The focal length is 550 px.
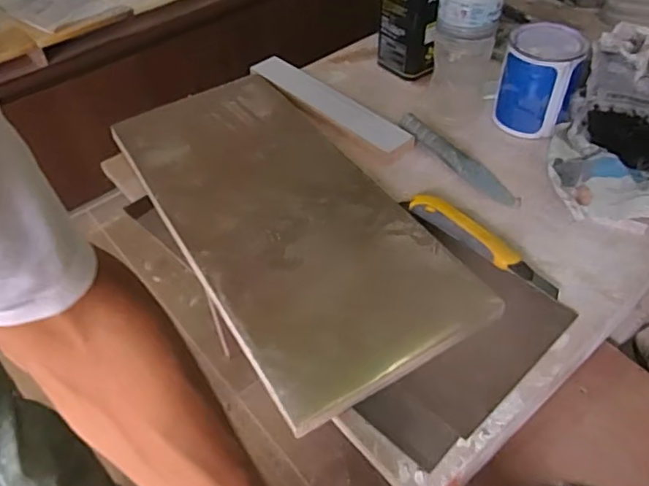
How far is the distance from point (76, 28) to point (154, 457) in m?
1.21

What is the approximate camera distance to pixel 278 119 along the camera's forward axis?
79.6 cm

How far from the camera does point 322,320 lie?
1.851 feet

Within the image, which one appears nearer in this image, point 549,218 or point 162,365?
point 162,365

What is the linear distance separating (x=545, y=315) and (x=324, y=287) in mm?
234

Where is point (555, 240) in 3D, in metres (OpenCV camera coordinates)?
(0.273, -0.003, 0.654)

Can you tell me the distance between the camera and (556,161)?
70.2 cm

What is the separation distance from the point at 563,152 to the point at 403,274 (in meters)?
0.29

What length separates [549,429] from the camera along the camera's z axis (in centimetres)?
63.4

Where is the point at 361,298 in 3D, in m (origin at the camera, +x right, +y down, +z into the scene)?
(0.038, 0.058, 0.577)

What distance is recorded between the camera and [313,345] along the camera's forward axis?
0.55 metres

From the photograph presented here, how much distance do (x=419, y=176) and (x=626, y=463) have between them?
41.2cm

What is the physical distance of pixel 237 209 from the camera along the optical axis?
67.4cm

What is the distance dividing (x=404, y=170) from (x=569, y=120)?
249 millimetres

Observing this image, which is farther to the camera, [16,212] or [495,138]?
[495,138]

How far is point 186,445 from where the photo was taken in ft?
0.99

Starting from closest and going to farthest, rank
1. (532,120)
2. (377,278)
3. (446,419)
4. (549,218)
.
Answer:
(446,419), (377,278), (549,218), (532,120)

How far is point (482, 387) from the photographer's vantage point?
525mm

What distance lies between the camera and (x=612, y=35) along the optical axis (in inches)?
27.34

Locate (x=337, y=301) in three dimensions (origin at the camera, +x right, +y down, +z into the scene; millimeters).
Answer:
(13, 60, 576)

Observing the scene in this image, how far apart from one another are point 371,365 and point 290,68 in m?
0.56

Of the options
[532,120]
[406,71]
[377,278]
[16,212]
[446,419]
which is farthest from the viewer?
[406,71]

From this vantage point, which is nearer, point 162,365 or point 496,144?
point 162,365
